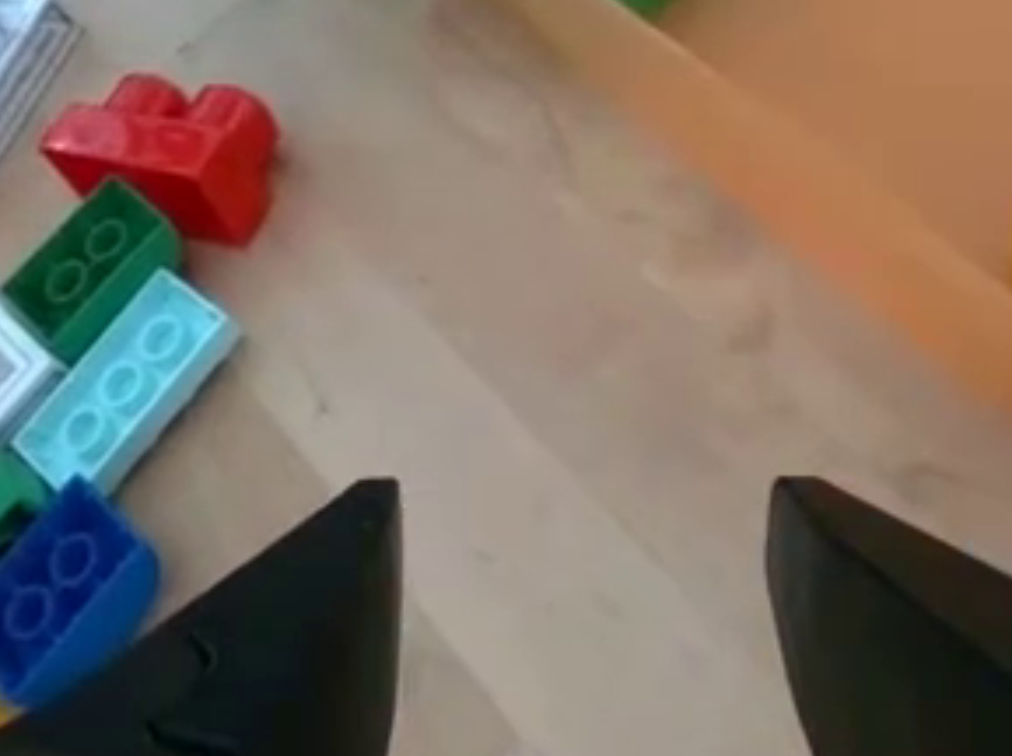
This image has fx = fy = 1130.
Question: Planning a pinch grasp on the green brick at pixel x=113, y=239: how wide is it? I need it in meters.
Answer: 0.047 m

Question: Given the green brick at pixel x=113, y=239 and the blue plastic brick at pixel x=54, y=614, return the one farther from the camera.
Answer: the green brick

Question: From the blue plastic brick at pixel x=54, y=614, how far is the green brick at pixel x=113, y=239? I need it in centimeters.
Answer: 10.8 cm

